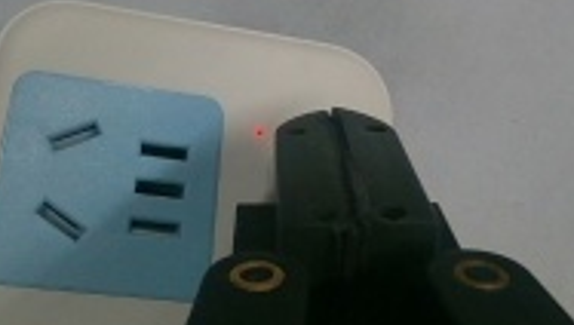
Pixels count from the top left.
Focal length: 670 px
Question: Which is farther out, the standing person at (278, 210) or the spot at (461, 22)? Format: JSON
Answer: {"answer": null}

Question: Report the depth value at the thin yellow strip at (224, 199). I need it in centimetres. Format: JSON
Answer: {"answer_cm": null}

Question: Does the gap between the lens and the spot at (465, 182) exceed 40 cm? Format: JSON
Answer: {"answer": false}

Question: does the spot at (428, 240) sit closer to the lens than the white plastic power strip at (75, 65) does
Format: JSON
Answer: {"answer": true}

